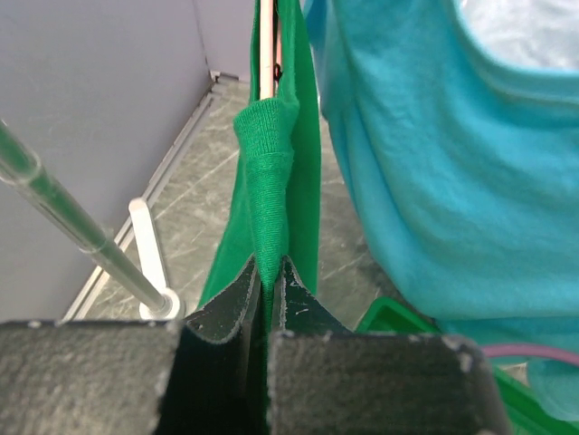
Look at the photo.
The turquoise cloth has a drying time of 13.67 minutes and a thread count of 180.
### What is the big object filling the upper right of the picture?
A turquoise cloth or garment

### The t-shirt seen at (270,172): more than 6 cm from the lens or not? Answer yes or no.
Yes

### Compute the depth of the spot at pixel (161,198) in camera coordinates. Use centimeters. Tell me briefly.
Roughly 60.8 cm from the viewpoint.

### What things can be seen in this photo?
There are dark gripper fingers, green fabric, a hanging turquoise cloth, a green container, a pale pole with a white foot, a grey panel and a grey floor.

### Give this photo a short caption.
Gripper pinching green fabric

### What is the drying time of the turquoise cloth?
The turquoise cloth's drying time is 13.67 minutes.

